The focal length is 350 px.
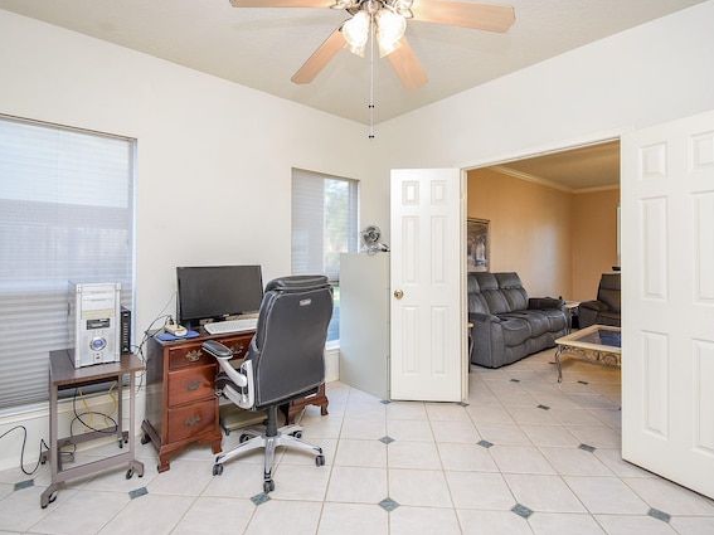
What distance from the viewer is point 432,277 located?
10.5 ft

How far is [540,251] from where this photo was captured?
22.4ft

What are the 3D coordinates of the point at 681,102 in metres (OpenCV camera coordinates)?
(1.96, -1.00, 2.24)

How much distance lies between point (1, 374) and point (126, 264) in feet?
3.12

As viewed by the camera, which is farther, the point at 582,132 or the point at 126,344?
the point at 582,132

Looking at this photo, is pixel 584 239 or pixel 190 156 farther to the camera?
pixel 584 239

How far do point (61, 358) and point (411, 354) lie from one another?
2.58 metres

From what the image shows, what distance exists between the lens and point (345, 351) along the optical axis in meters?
3.63

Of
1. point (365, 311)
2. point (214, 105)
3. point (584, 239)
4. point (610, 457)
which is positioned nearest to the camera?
point (610, 457)

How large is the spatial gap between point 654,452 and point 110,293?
337 centimetres

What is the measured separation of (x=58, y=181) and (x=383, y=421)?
2.89 m

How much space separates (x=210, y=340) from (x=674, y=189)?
288 centimetres

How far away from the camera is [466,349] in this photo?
3.35m

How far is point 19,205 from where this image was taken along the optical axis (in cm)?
211

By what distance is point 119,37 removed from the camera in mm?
2328

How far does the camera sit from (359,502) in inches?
73.8

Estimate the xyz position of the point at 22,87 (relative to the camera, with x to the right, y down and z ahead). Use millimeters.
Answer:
(-2076, -1116, 2087)

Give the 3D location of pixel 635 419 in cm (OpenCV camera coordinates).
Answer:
(171, 94, 228)

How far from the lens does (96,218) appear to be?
2.38 meters

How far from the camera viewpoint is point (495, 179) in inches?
228

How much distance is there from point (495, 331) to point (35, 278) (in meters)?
4.30

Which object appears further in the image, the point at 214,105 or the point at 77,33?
the point at 214,105

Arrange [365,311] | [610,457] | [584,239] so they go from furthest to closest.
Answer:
1. [584,239]
2. [365,311]
3. [610,457]
